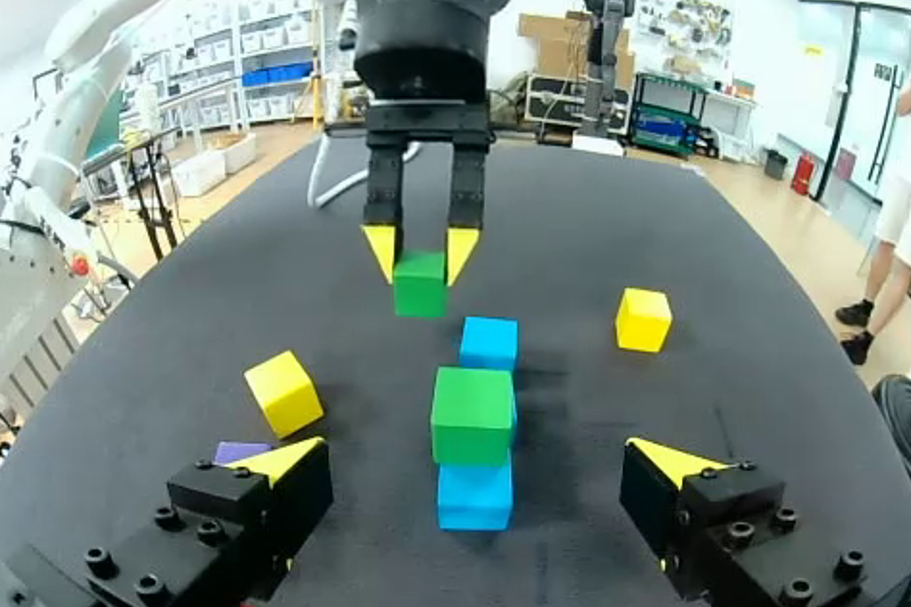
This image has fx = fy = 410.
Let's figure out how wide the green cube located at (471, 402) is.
Approximately 30 mm
